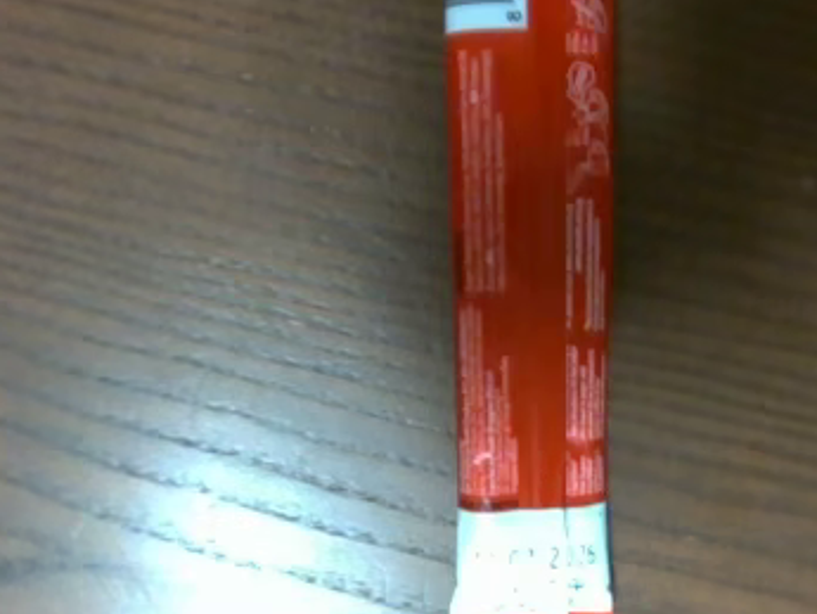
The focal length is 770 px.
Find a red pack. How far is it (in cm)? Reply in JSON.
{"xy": [526, 41], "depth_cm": 12.7}
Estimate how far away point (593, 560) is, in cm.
15.1
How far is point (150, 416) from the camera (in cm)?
15.0
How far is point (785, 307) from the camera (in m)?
0.15
